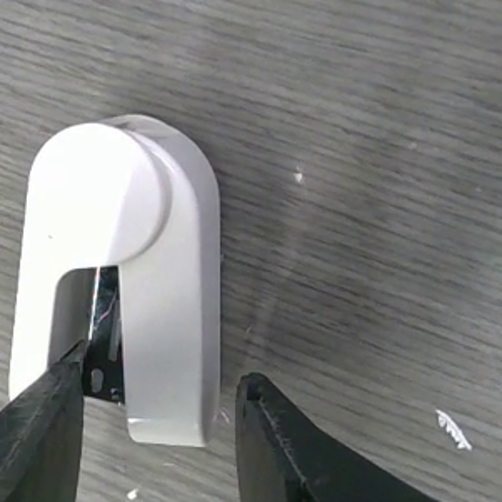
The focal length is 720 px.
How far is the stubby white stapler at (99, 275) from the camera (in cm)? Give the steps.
Physical size ≈ 3.8 cm
Opposite edges: (20, 268), (219, 286)
Size in the image = √((219 − 20)² + (286 − 268)²) = 200 px
Distance from the camera = focal length × physical size / size in the image = 720 × 3.8 / 200 = 13.7 cm
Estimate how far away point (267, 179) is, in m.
0.15
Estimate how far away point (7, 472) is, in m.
0.09
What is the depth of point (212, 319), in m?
0.14
